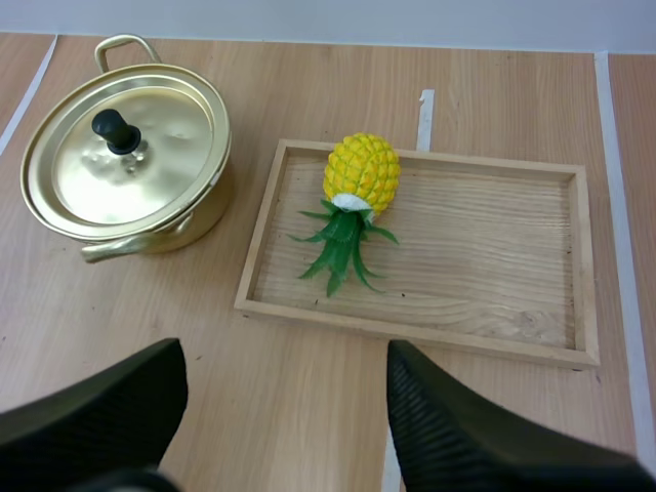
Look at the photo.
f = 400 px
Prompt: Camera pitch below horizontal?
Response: 67°

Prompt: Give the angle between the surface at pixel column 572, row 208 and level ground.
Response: 76°

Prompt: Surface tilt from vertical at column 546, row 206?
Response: 89°

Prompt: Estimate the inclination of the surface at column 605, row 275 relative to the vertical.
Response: 90°

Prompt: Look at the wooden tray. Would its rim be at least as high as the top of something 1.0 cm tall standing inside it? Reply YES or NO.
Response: YES

